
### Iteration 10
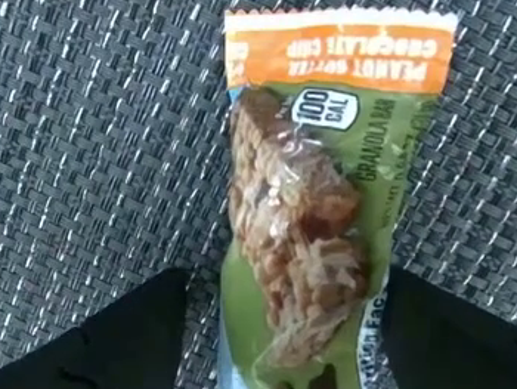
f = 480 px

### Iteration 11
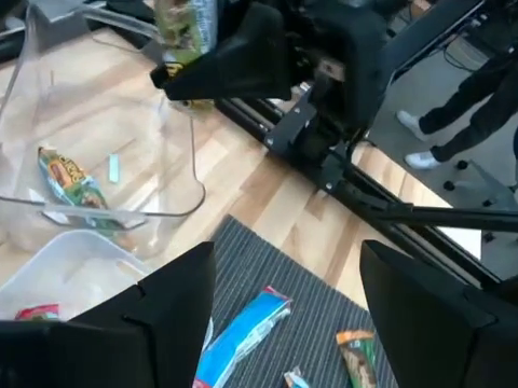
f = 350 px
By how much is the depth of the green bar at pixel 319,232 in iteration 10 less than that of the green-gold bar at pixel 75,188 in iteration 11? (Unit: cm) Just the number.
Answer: 26.7

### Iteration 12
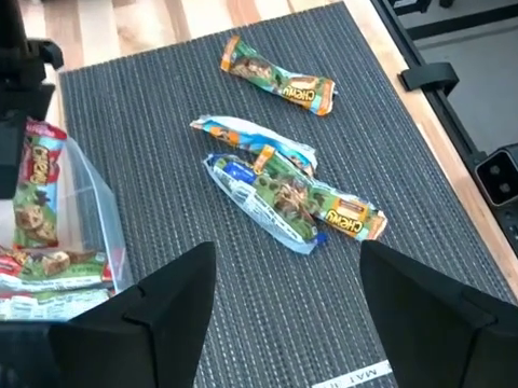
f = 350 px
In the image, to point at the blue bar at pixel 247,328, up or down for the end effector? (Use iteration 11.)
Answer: down
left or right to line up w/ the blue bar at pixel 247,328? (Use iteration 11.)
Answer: left
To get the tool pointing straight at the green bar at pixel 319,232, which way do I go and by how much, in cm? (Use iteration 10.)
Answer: 0.4 right, 2.2 up
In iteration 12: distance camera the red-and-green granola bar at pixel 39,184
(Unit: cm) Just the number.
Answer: 28.0
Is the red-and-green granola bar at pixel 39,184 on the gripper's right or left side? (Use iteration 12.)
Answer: left
